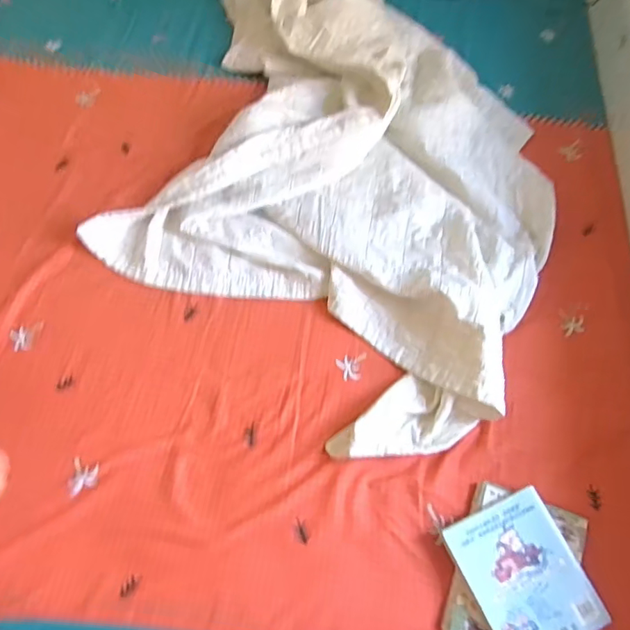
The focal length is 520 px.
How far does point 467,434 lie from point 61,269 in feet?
2.68

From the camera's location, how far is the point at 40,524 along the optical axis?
0.82m

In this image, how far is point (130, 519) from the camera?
0.82 m

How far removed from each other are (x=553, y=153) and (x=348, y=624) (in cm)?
103.6

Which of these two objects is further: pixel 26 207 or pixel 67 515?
pixel 26 207

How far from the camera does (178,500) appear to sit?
0.84 meters

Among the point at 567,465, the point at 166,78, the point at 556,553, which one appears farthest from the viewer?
the point at 166,78

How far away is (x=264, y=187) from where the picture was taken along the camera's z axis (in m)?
1.06

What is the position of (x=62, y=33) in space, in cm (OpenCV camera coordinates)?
(-60.9, -67.8, 129.2)

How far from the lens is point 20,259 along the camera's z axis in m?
1.02

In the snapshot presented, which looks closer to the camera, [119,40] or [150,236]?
[150,236]

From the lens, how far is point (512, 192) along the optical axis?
1.10 metres

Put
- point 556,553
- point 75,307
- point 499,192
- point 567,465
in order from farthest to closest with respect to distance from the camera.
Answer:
1. point 499,192
2. point 75,307
3. point 567,465
4. point 556,553

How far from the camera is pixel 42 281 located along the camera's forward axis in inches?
39.72

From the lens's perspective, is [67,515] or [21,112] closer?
[67,515]

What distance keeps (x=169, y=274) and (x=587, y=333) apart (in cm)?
79.9

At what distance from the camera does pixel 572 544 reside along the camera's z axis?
2.647ft

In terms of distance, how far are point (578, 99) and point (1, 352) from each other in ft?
4.40

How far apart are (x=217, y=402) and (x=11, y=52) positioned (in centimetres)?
99.4

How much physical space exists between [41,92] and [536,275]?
3.728 feet

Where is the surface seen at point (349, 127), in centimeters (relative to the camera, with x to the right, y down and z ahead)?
(7.1, -38.1, 107.7)

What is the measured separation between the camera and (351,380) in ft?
3.06

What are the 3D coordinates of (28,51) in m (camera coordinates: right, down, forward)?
(-0.673, -0.616, 1.255)
